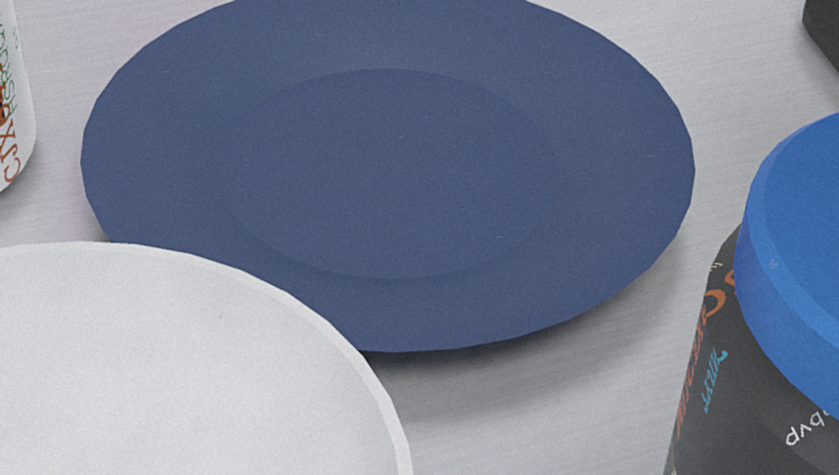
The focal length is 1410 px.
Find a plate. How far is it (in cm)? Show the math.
Position in the image: (396, 161)
Edge pixels: (82, 176), (694, 176)
Size in the image = 694 − 82 = 612 px
Actual size ≈ 17.4 cm
Distance = focal length × actual size ÷ size in the image = 1410 × 17.4 ÷ 612 = 40.1 cm
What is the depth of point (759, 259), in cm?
19.6
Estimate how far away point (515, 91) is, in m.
0.453
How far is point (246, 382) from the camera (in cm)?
33.4
